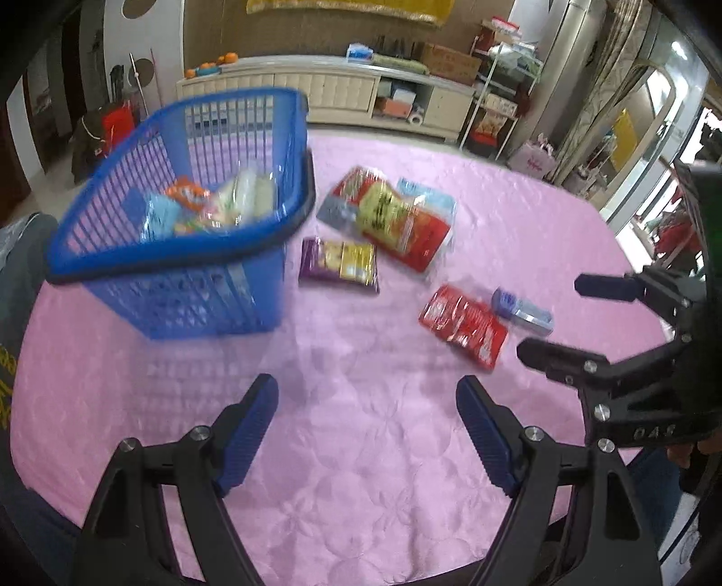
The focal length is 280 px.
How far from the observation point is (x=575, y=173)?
4.931 ft

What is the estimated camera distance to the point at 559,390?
229mm

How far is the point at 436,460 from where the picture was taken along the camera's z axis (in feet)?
0.586

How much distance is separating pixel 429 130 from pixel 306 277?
5.359ft

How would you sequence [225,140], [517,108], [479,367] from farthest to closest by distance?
[517,108] → [225,140] → [479,367]

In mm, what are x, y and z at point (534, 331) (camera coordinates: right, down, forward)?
(185, 31, 261)

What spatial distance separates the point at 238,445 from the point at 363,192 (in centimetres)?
26.3

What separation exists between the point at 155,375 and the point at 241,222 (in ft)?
0.487

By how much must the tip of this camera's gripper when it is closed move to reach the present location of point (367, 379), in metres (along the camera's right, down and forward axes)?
(0.002, 0.024, 0.076)

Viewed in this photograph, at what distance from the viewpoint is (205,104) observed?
0.212 meters

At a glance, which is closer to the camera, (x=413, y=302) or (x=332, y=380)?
(x=332, y=380)

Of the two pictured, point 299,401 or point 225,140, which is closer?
point 299,401

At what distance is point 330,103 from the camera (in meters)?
1.216

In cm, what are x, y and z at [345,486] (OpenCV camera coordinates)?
(-1.3, 12.6, 15.9)

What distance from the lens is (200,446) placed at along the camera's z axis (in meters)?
0.062

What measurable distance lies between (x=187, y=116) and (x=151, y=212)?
0.447 feet

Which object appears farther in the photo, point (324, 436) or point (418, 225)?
point (418, 225)

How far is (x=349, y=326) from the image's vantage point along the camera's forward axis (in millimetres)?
229

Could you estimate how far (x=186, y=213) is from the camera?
217 millimetres

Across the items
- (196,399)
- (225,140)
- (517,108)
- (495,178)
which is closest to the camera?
(196,399)

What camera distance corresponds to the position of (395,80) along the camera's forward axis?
1165mm

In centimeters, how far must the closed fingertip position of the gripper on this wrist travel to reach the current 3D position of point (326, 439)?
8.1

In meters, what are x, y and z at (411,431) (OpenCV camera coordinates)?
(0.035, 0.097, 0.189)

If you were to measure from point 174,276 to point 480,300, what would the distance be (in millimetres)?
267

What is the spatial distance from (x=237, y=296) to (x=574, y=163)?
89.39 inches

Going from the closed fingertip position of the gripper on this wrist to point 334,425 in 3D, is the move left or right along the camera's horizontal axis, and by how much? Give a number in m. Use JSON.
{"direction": "left", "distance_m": 0.022}

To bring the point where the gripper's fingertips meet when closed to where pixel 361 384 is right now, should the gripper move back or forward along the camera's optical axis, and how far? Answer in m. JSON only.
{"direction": "forward", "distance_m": 0.073}
